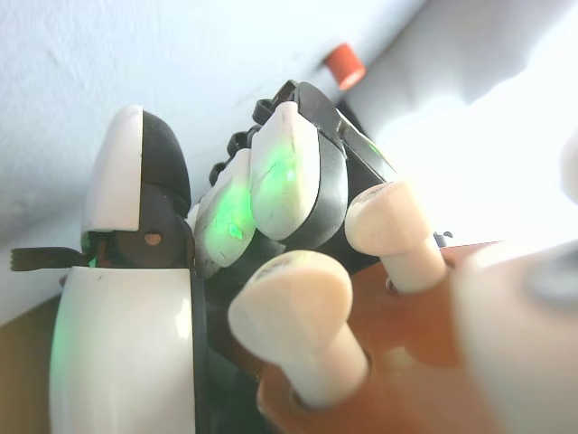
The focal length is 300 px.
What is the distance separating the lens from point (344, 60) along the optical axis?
286 millimetres

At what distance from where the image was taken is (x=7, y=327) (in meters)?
0.44

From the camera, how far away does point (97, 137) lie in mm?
193
